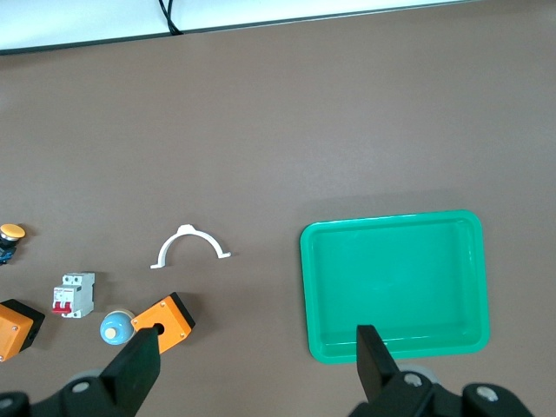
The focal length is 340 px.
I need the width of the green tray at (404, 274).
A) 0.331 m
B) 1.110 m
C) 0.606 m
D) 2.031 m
A) 0.331 m
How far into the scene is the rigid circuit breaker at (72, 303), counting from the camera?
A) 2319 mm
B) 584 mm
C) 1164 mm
B) 584 mm
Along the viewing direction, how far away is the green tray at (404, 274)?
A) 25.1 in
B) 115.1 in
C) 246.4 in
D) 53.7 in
A) 25.1 in
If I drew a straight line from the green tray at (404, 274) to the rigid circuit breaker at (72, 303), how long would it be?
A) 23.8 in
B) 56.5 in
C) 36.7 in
A) 23.8 in
